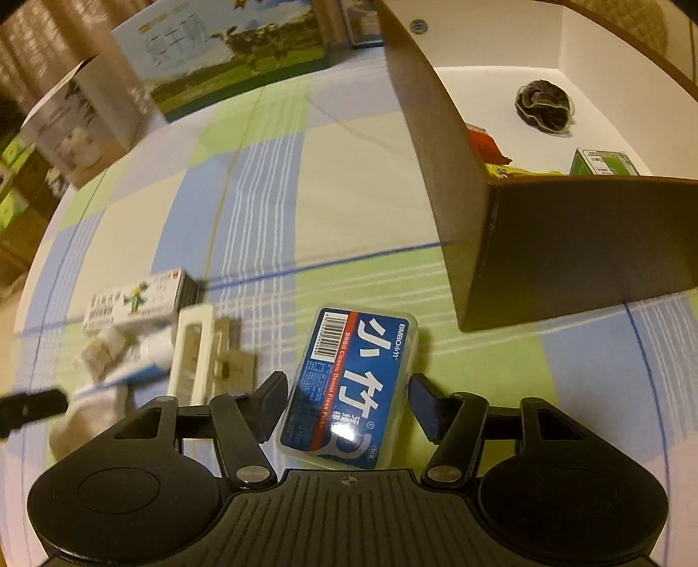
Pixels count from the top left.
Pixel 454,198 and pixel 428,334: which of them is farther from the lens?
Pixel 428,334
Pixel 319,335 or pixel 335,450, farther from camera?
Pixel 319,335
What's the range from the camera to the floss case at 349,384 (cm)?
12.8 cm
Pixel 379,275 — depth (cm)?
21.0 cm
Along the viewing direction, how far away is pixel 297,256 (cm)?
23.1 cm
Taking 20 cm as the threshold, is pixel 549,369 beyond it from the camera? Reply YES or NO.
NO
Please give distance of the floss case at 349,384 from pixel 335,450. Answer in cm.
2.7 cm
